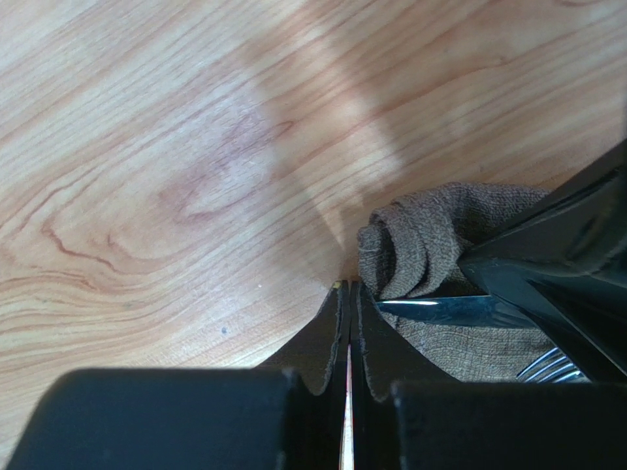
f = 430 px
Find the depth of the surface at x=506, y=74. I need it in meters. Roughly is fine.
0.12 meters

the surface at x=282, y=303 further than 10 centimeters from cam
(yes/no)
yes

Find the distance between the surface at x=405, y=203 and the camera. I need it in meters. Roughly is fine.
0.13 meters

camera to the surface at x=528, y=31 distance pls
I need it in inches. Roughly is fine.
4 inches

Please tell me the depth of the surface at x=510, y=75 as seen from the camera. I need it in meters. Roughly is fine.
0.12 meters

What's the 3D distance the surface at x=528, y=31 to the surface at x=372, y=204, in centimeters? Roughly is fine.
7 centimeters

